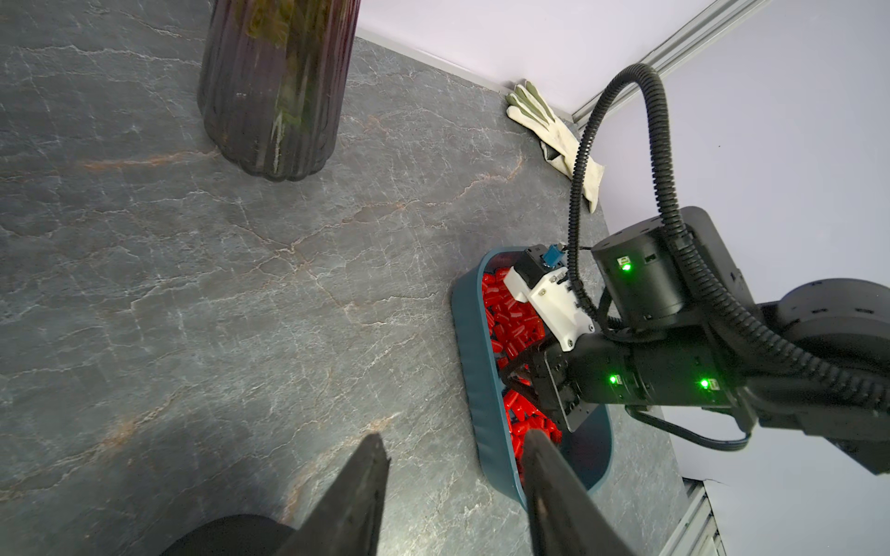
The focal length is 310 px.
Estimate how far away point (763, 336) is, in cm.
15.2
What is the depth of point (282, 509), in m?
0.224
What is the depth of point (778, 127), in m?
0.488
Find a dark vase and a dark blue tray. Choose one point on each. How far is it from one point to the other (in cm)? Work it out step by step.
Dark vase: at (279, 45), depth ≈ 18.7 cm
Dark blue tray: at (585, 446), depth ≈ 36.9 cm
Offset across the image ≈ 41.3 cm
Depth offset = 36.9 - 18.7 = 18.2 cm
Total distance = √(offset across the image² + depth offset²) = √(41.3² + 18.2²) = 45.1 cm
